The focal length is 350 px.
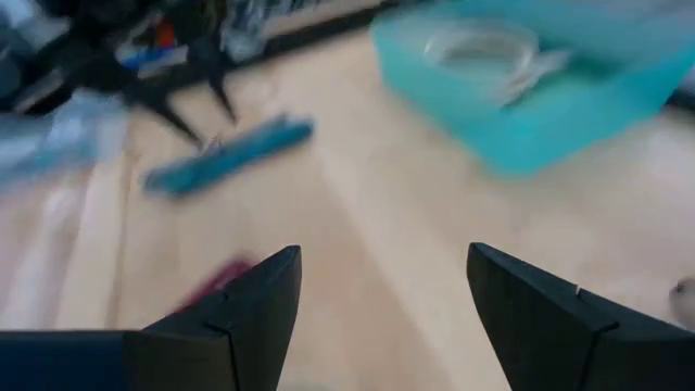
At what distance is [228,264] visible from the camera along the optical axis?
25.2 centimetres

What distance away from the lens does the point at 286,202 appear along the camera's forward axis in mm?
308

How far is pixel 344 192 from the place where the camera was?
0.303 m

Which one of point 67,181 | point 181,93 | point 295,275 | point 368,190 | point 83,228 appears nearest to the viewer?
point 295,275

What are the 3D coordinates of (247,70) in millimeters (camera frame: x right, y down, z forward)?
(-156, -196, 534)

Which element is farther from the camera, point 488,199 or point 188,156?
point 188,156

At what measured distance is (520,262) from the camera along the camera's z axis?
0.292 feet

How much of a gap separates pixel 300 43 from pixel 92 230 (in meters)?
0.395

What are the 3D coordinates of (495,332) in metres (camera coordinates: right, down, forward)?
(0.038, 0.035, 0.089)

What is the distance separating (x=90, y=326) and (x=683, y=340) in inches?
12.48

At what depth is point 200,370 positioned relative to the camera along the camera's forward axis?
49 mm

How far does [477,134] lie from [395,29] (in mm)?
169

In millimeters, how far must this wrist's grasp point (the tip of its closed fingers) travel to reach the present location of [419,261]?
140

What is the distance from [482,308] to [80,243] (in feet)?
1.174

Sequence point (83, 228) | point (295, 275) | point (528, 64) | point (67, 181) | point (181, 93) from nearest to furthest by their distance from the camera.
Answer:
point (295, 275) < point (83, 228) < point (528, 64) < point (67, 181) < point (181, 93)

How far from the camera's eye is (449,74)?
1.015ft

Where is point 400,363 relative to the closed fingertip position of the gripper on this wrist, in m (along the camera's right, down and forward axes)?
(0.018, 0.075, 0.087)

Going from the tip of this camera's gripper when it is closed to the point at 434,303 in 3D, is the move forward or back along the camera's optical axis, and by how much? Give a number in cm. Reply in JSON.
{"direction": "forward", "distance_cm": 10.8}

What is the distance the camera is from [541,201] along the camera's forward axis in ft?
0.851

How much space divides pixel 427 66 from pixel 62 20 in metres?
0.279

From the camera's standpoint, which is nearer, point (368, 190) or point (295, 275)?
point (295, 275)

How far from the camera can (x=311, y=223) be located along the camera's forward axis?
0.285m

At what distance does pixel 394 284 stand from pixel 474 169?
5.03 inches

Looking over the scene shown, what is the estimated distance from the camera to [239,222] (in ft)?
0.986

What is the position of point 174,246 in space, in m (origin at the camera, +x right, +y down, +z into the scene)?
(-0.147, 0.041, 0.293)

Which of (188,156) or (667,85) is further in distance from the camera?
(188,156)

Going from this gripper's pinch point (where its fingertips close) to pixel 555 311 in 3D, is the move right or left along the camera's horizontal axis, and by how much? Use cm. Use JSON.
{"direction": "right", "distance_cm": 2.9}
